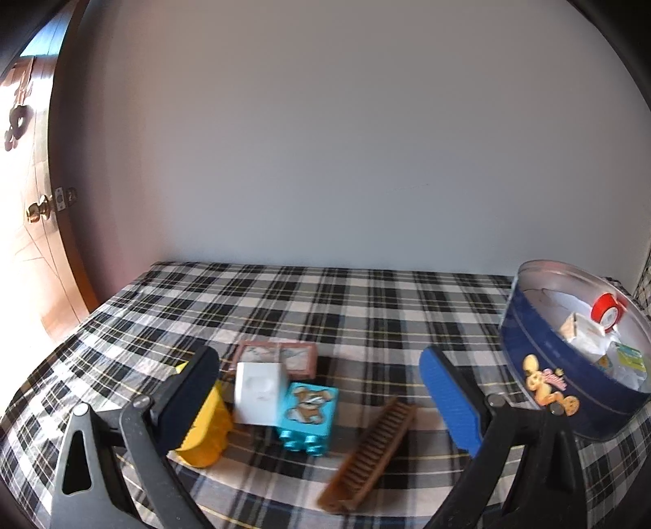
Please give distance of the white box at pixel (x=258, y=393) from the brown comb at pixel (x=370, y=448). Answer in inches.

Straight line: 3.3 inches.

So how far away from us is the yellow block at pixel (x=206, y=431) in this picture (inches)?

4.9 inches or so.

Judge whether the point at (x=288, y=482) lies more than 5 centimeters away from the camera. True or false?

true

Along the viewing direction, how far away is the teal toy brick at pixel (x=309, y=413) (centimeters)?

About 14.1 centimeters.

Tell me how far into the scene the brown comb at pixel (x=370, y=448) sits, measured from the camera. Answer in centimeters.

I'd estimate 13.1 centimeters.

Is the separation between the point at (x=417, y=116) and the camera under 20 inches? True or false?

true

